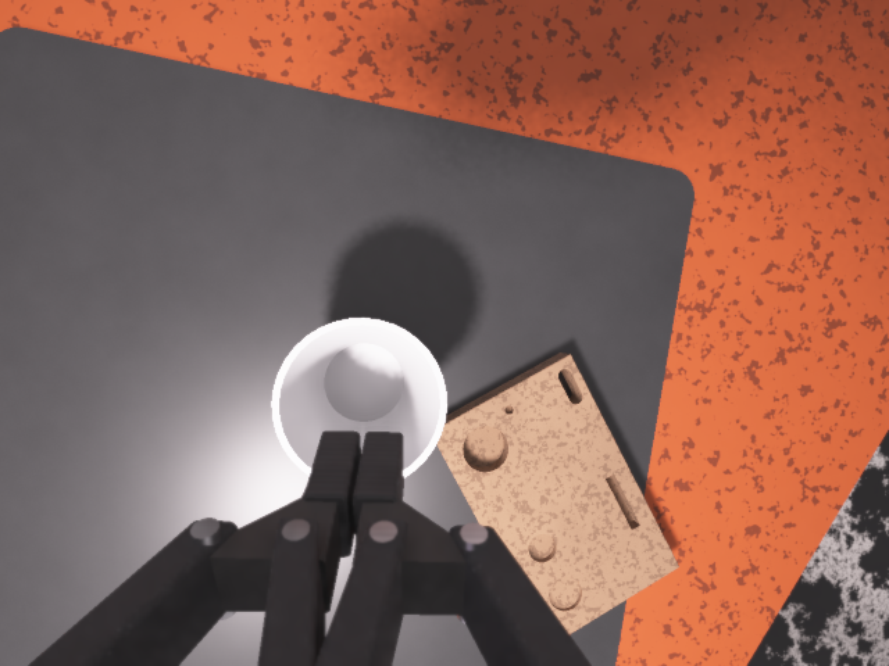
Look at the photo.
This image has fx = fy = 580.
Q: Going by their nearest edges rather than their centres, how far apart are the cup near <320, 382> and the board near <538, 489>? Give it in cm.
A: 1.8 cm.
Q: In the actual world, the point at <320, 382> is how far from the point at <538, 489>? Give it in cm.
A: 14.3 cm.
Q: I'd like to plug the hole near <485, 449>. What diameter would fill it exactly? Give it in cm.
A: 2.7 cm.
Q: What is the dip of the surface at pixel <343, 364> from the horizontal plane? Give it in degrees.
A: 0 deg.
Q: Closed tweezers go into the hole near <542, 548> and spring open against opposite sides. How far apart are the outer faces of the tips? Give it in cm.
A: 1.7 cm.
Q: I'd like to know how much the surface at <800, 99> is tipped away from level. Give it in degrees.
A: 0 deg.
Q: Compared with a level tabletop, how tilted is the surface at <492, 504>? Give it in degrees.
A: 0 deg.
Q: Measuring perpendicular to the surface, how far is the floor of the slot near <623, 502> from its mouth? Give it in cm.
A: 0.9 cm.
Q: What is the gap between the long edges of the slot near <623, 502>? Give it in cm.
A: 0.6 cm.
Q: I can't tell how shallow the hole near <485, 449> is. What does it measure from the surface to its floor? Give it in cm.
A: 1.3 cm.
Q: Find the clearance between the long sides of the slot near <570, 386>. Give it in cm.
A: 0.9 cm.
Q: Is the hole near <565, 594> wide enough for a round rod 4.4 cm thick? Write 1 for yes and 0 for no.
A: 0
